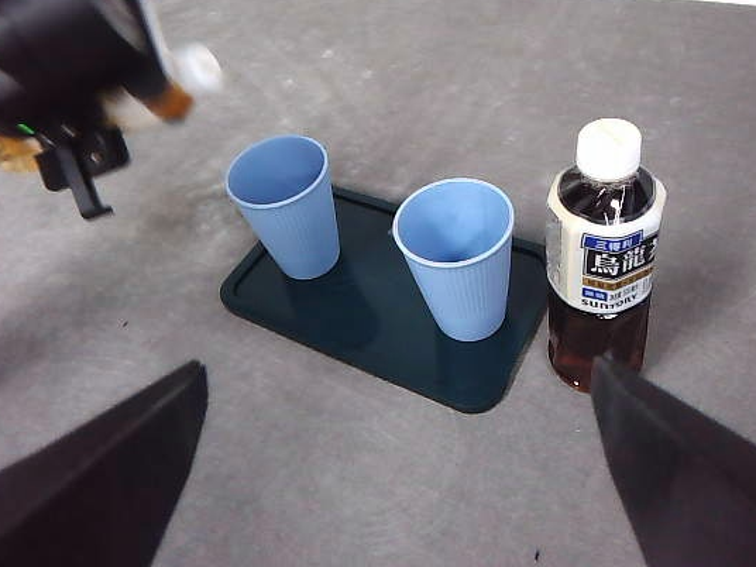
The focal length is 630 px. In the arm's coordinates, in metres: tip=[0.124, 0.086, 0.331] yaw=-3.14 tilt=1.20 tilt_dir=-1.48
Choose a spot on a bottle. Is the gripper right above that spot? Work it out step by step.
Bottle: at (605, 200)
Where the gripper would land: below the picture
Offset right in the picture: about 0.080 m
Offset up in the picture: about 0.182 m
Picture right, in the arm's axes = (cos(yaw), sin(yaw)) = (cos(-3.14), sin(-3.14)) = (-1.000, -0.002)
Picture up, in the arm's axes = (-sin(yaw), cos(yaw)) = (0.002, -1.000)
Move = offset right * picture right + offset up * picture up = 0.080 * (-1.000, -0.002) + 0.182 * (0.002, -1.000) = (-0.080, -0.182) m
Goal = tip + move = (0.124, 0.086) + (-0.080, -0.182) = (0.044, -0.096) m
Distance to move = sqrt((-0.080)^2 + (-0.182)^2) = 0.199 m
Lined up (within 0.02 m)? 0.199 >= 0.02, so no
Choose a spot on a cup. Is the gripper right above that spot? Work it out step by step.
Cup: at (452, 232)
Where the gripper would land: below the picture
Offset right in the picture: about -0.010 m
Offset up in the picture: about 0.281 m
Picture right, in the arm's axes = (cos(yaw), sin(yaw)) = (cos(-3.14), sin(-3.14)) = (-1.000, -0.002)
Picture up, in the arm's axes = (-sin(yaw), cos(yaw)) = (0.002, -1.000)
Move = offset right * picture right + offset up * picture up = -0.010 * (-1.000, -0.002) + 0.281 * (0.002, -1.000) = (0.011, -0.281) m
Goal = tip + move = (0.124, 0.086) + (0.011, -0.281) = (0.135, -0.195) m
Distance to move = sqrt(0.011^2 + (-0.281)^2) = 0.281 m
Lined up (within 0.02 m)? 0.281 >= 0.02, so no
